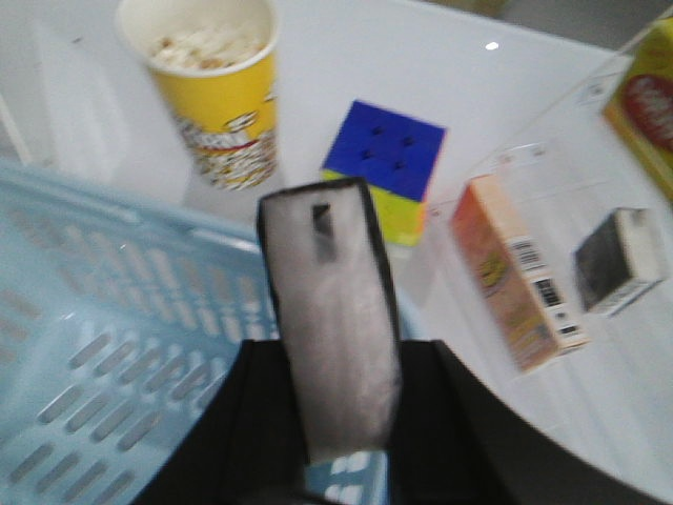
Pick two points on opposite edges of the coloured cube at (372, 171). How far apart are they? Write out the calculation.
True size ≈ 8.7 cm
Opposite edges: (327, 156), (427, 189)
Apparent size = √((427 - 327)² + (189 - 156)²) = 105 px
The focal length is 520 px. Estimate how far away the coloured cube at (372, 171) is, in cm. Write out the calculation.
Distance from the camera = focal length · true size / apparent size = 520 · 8.7 / 105 = 43.1 cm
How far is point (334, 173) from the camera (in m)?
0.429
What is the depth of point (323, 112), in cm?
57.2
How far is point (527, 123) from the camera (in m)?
0.574
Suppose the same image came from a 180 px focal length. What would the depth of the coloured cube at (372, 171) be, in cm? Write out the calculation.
Distance from the camera = focal length · true size / apparent size = 180 · 8.7 / 105 = 14.9 cm
